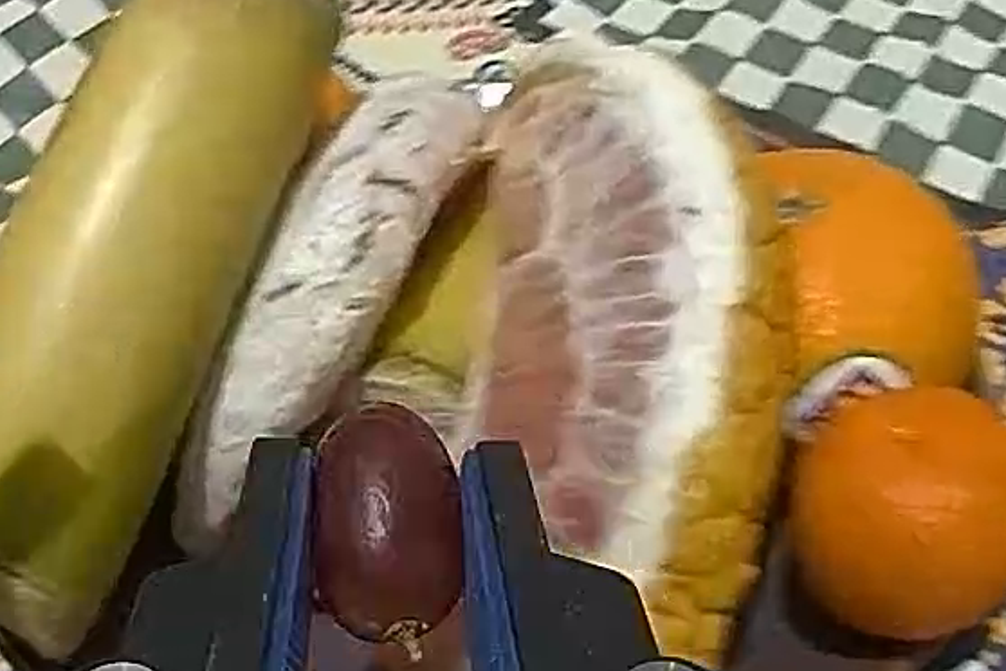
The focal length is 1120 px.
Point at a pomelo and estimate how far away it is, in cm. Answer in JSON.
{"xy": [628, 329], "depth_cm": 14.9}
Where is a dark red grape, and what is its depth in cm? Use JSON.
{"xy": [384, 520], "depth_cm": 11.0}
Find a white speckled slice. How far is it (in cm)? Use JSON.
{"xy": [350, 242], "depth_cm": 17.1}
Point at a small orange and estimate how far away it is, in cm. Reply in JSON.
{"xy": [916, 511], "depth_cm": 13.2}
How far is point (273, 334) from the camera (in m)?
0.167
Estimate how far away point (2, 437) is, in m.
0.145
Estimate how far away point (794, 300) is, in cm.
15.3
